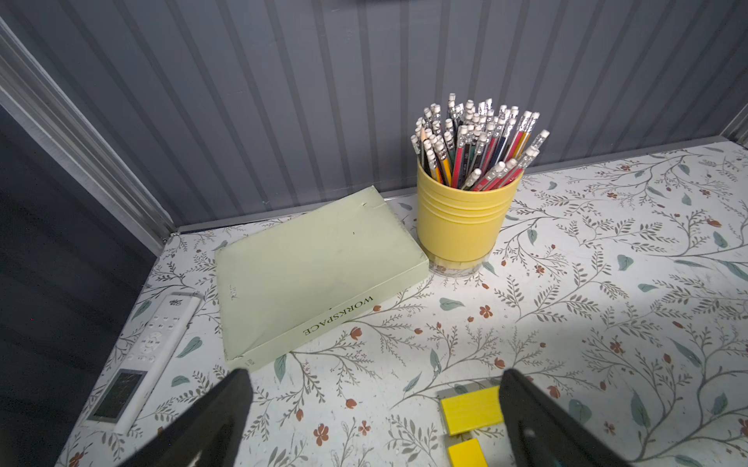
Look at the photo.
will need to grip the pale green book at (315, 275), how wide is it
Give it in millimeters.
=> 178 mm.
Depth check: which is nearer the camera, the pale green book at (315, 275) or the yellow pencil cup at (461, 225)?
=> The yellow pencil cup.
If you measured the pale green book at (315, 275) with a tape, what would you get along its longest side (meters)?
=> 0.269 m.
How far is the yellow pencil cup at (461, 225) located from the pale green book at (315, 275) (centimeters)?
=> 19.7 cm.
